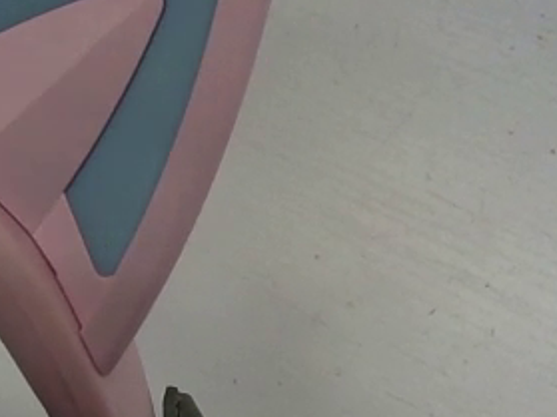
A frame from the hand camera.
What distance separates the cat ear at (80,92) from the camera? 7.7 centimetres
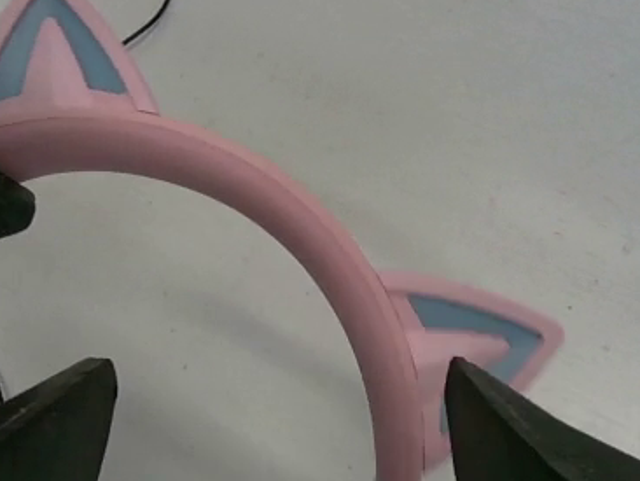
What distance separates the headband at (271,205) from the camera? 17.3 centimetres
